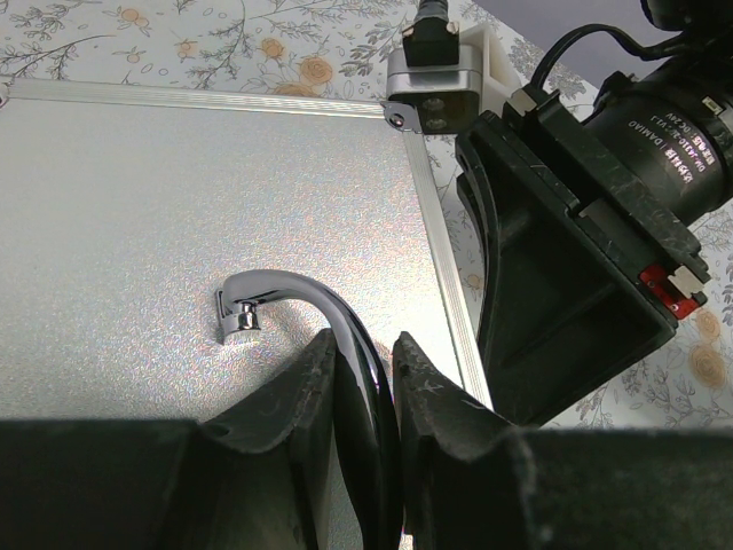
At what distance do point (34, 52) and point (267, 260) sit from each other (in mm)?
303

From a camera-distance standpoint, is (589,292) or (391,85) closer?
(589,292)

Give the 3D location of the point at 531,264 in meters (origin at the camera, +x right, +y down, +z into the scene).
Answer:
(0.062, -0.004, 0.183)

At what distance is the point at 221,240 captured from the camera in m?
0.17

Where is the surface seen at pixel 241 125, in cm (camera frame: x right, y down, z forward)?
(-4.6, -5.5, 18.2)

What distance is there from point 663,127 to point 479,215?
7.5cm

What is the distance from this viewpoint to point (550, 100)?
168 millimetres

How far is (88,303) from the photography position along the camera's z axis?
0.484ft

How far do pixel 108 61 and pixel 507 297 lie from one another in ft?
1.11

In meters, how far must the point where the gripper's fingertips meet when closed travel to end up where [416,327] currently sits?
0.03

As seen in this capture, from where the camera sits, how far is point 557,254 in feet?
0.59

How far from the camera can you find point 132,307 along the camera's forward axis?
0.494 feet

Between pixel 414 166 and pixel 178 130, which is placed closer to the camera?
pixel 178 130

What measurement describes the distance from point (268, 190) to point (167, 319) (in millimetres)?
56

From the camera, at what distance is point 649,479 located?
3.1 centimetres

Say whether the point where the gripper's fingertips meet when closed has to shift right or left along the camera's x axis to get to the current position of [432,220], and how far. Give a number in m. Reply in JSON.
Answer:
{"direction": "right", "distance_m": 0.026}

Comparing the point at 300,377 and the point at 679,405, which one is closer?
the point at 300,377

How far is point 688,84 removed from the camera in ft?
0.59

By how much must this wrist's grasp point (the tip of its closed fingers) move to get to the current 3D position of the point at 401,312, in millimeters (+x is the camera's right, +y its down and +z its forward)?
(13, -7, 25)

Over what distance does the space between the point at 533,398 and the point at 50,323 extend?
160 millimetres

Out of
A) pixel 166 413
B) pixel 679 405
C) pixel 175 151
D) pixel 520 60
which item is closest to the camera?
pixel 166 413

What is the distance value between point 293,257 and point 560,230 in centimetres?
9.4

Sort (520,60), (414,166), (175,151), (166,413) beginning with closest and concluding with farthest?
1. (166,413)
2. (175,151)
3. (414,166)
4. (520,60)

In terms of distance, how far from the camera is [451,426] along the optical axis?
0.08 meters

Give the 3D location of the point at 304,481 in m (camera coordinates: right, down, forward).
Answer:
(-0.011, 0.035, 0.084)

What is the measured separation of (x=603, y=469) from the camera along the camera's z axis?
3.1cm

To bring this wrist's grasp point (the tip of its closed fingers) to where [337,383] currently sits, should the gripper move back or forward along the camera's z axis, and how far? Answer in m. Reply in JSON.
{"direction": "back", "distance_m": 0.022}
